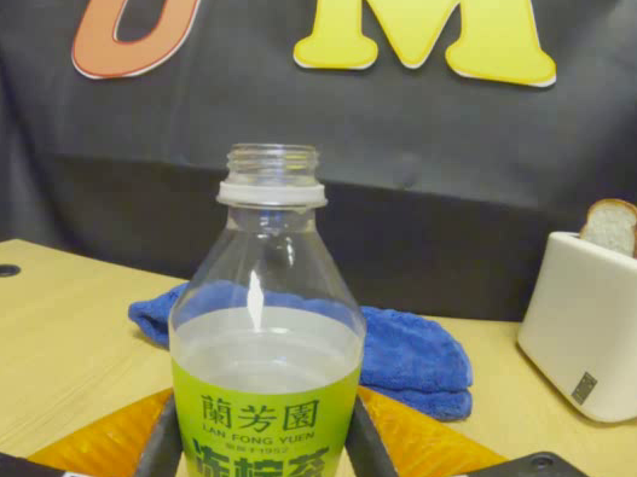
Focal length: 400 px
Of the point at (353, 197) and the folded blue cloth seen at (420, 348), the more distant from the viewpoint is the point at (353, 197).
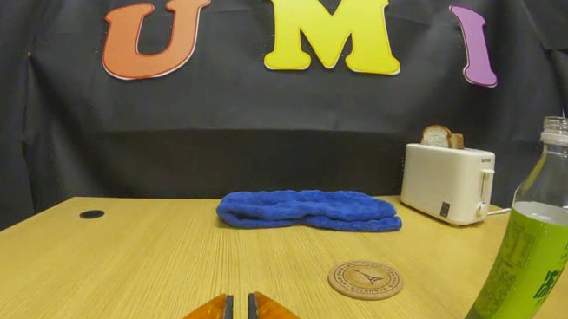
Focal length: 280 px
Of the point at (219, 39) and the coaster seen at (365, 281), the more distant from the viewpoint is the point at (219, 39).
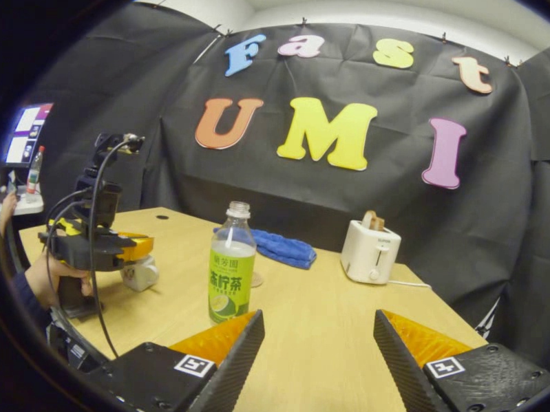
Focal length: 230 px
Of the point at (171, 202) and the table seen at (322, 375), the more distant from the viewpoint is the point at (171, 202).
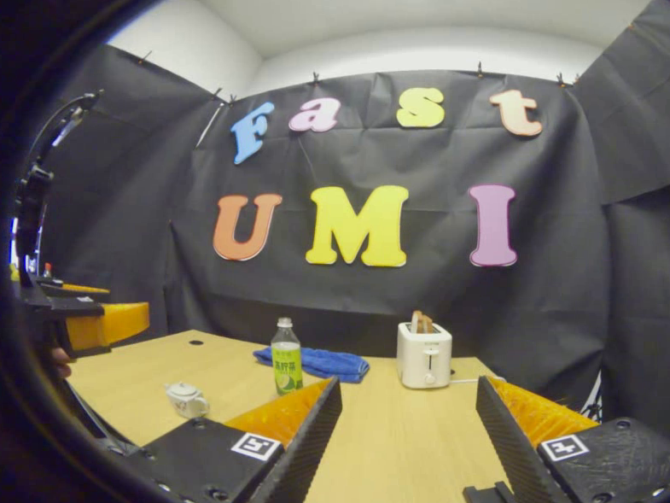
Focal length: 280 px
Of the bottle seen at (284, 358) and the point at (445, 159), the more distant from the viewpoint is the point at (445, 159).
